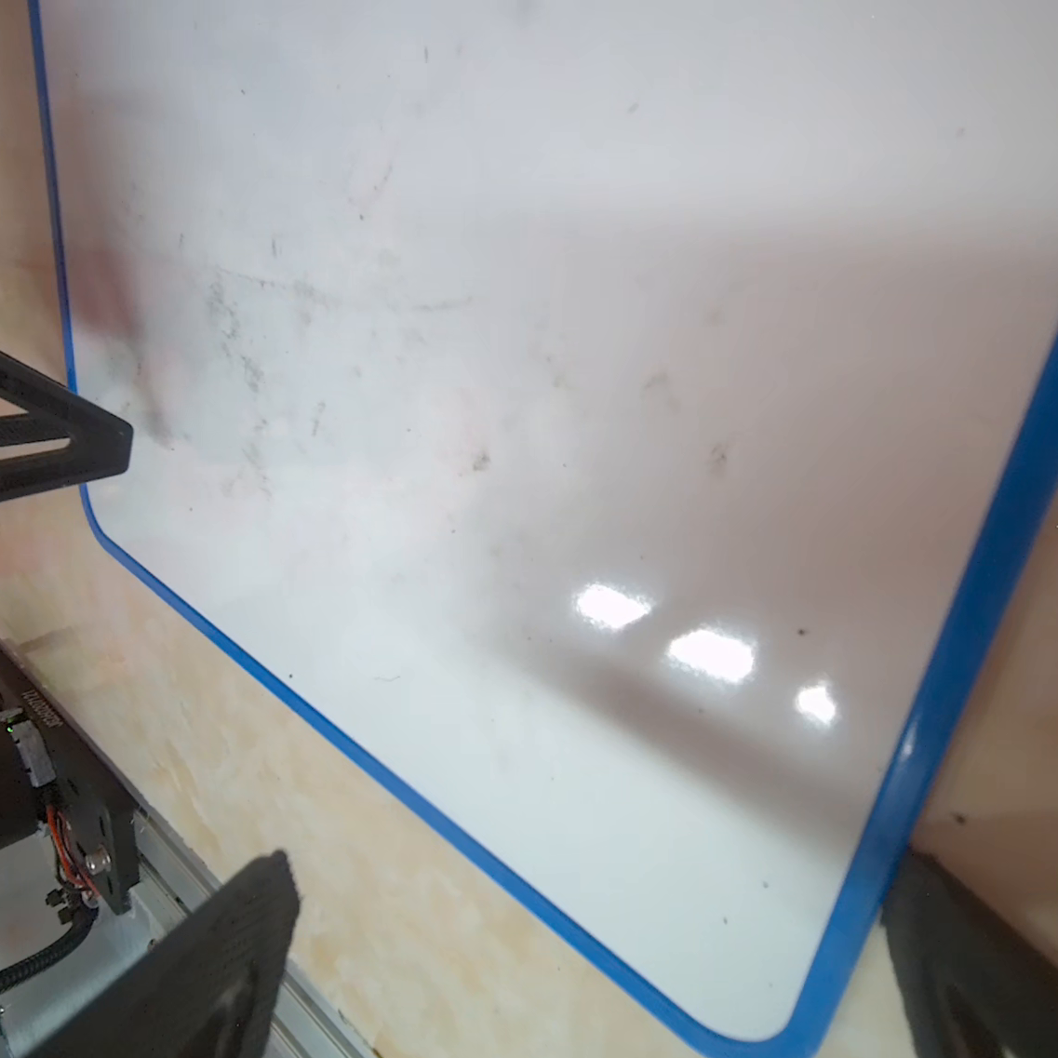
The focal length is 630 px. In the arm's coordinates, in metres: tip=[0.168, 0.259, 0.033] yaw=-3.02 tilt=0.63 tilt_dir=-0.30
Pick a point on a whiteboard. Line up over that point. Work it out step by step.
Whiteboard: at (576, 319)
Spot straight below the gripper: (668, 803)
Gap right in the picture ~ -0.018 m
Gap up in the picture ~ 0.083 m
Picture right, in the arm's axes = (cos(yaw), sin(yaw)) = (cos(-3.02), sin(-3.02)) = (-0.993, -0.121)
Picture up, in the arm's axes = (-sin(yaw), cos(yaw)) = (0.121, -0.993)
Move = gap right * picture right + gap up * picture up = -0.018 * (-0.993, -0.121) + 0.083 * (0.121, -0.993) = (0.028, -0.080) m
Target = tip + move = (0.168, 0.259) + (0.028, -0.080) = (0.196, 0.179) m
Distance to move = sqrt(0.028**2 + (-0.080)**2) = 0.085 m
Lined up to begin with (within 0.02 m)? 0.085 >= 0.02, so no
